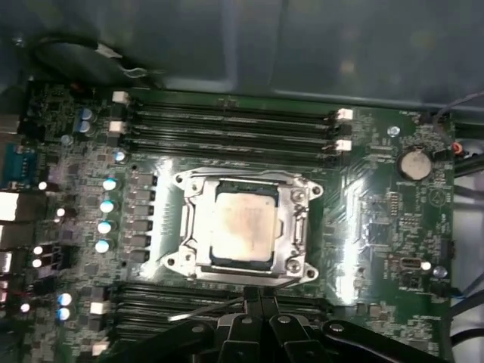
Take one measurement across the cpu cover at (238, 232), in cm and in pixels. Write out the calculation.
Actual size ≈ 7.6 cm
Endpoints: (235, 284), (242, 170)
Size in the image = √((242 - 235)² + (284 - 170)²) = 114 px
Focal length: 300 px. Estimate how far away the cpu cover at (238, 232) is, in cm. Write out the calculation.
Distance from the camera = focal length × actual size / size in the image = 300 × 7.6 / 114 = 20.0 cm
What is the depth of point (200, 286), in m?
0.199
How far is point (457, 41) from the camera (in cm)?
13.1
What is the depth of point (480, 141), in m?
0.224
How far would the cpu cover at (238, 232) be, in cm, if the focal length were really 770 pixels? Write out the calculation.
Distance from the camera = focal length × actual size / size in the image = 770 × 7.6 / 114 = 51.3 cm
